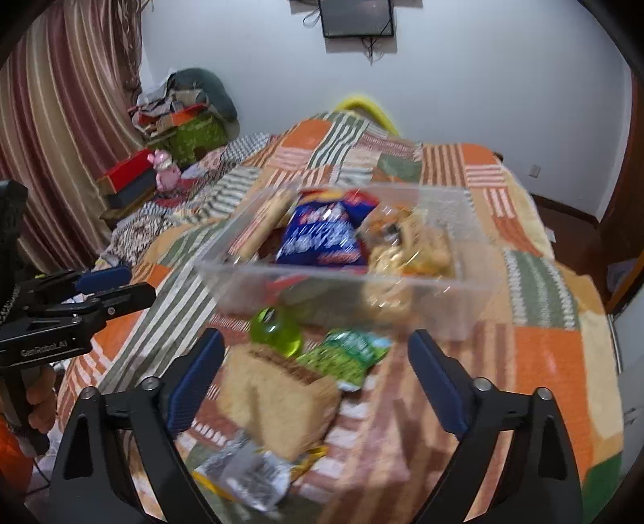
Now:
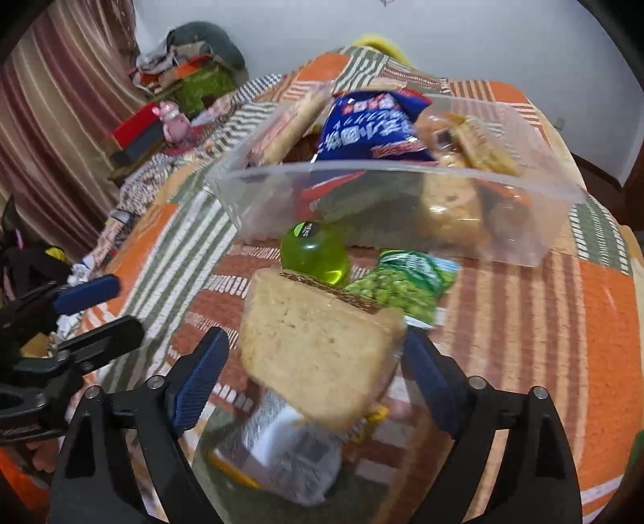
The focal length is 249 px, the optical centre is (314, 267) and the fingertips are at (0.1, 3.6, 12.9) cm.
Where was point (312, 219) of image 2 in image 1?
[275, 305]
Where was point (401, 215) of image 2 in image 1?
[346, 302]
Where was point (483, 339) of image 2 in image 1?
[405, 401]
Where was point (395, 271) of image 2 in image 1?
[335, 347]
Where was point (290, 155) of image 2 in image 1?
[261, 248]
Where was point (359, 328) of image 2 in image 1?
[299, 394]
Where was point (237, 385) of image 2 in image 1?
[214, 425]
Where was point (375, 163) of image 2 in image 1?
[319, 272]
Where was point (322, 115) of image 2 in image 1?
[288, 212]
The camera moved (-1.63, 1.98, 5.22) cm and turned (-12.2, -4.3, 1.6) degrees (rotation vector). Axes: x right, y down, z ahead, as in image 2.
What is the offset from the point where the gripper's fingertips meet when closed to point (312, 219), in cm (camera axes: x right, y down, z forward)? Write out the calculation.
In image 1: (275, 305)
Lens distortion: small
Corrected for the turn = (275, 305) rotated by (12.2, 4.3, -1.6) degrees = (295, 252)
Disparity in y = 252 - 219 = 33 px
Pixels from centre = 252 - 267 = -15 px
Depth = (focal length * move down - pixels from centre * move ahead) / disparity = (249 * 1.98 - (-15) * 5.22) / 33 = (493.02 - (-78.3)) / 33 = 571.32 / 33 = 17.3 cm
Right of the camera = (x - centre x) * depth / focal length = (312 - 314) * 17.3 / 249 = -0.1 cm
Down from the camera = (y - centre y) * depth / focal length = (219 - 267) * 17.3 / 249 = -3.3 cm
From the fingertips = (right, down, depth) - fingertips = (-0.1, -3.3, 17.3) - (0.1, 3.6, 12.9) = (-0.2, -6.9, 4.4) cm
Between the fingers? no
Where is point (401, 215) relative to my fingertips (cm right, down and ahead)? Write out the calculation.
In image 1: (346, 302)
Lens distortion: too large to triangulate
Depth by eye ~ 14.3 cm
Right of the camera ~ 5.3 cm
Down from the camera ~ -3.2 cm
From the fingertips = (right, down, depth) - fingertips = (5.3, -3.2, 14.3) - (0.1, 3.6, 12.9) = (5.2, -6.8, 1.4) cm
Between the fingers? no
